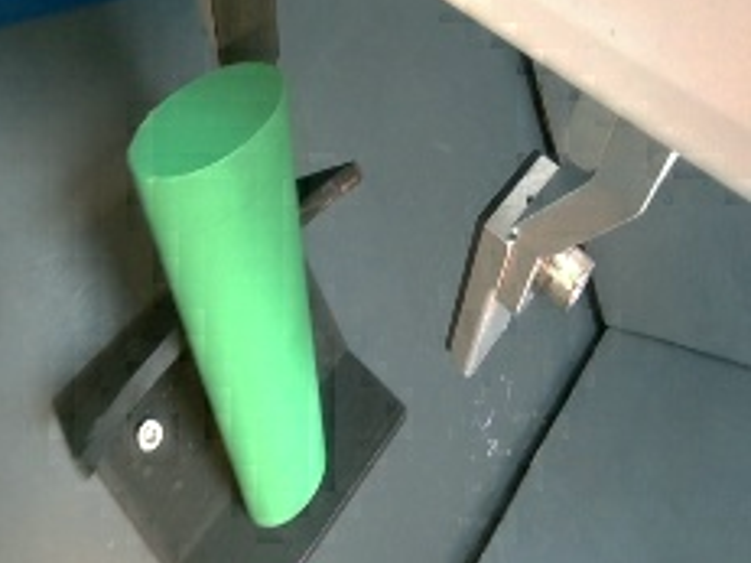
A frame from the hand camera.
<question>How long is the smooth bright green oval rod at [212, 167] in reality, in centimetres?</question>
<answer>It comes to about 15 centimetres.</answer>
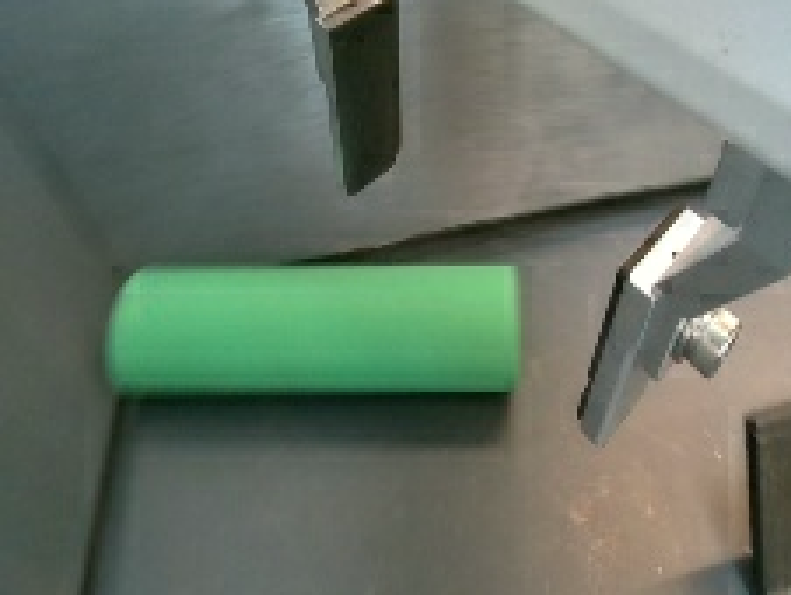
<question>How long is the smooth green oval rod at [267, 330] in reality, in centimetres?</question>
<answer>It comes to about 15 centimetres.</answer>
